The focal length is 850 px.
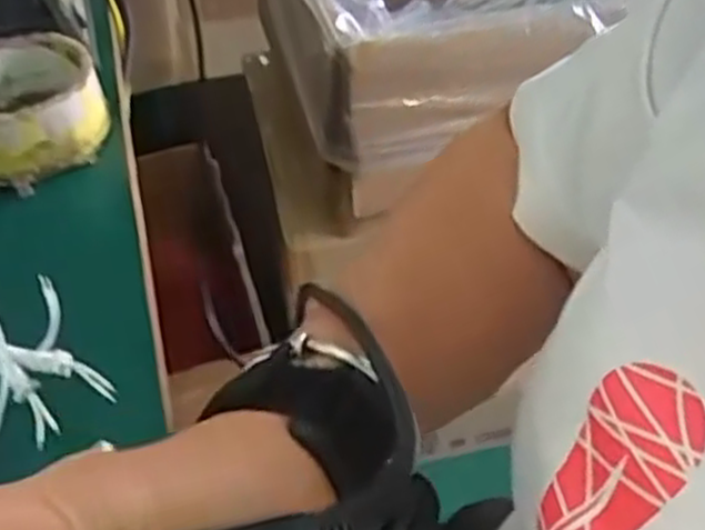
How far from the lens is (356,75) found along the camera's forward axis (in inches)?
27.85

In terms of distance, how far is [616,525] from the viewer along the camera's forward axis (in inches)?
8.37

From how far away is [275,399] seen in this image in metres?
0.24

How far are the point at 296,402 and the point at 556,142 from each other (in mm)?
138

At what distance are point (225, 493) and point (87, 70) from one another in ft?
1.04

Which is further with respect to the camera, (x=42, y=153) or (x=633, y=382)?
(x=42, y=153)

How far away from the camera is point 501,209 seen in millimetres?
329

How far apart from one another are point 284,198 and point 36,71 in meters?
0.42

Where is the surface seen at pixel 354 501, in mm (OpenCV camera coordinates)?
(1, 65, 239)

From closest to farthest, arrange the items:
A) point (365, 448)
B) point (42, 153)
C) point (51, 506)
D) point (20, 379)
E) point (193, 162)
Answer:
1. point (51, 506)
2. point (365, 448)
3. point (20, 379)
4. point (42, 153)
5. point (193, 162)

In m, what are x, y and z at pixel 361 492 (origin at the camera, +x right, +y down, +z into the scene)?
(0.002, 0.063, 0.241)

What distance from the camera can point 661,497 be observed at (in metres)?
0.20

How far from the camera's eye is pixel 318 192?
847 mm

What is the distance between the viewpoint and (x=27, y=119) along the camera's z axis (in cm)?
42.5

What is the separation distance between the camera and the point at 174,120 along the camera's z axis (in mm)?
1079

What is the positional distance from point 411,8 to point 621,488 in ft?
2.92

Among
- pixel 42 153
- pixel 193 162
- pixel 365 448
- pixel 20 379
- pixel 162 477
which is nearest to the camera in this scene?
pixel 162 477

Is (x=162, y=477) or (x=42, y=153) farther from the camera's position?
(x=42, y=153)

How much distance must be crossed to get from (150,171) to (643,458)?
29.04 inches

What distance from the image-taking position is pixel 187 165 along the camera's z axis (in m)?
0.90

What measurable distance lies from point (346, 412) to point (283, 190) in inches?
26.27

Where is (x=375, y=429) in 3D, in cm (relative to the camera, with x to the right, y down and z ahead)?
(0.7, 4.8, 25.2)
